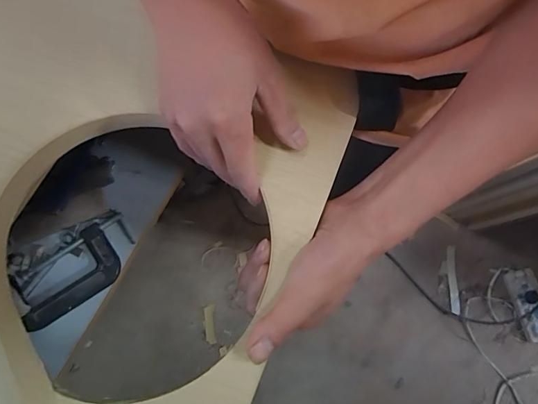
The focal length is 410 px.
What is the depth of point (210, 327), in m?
1.19
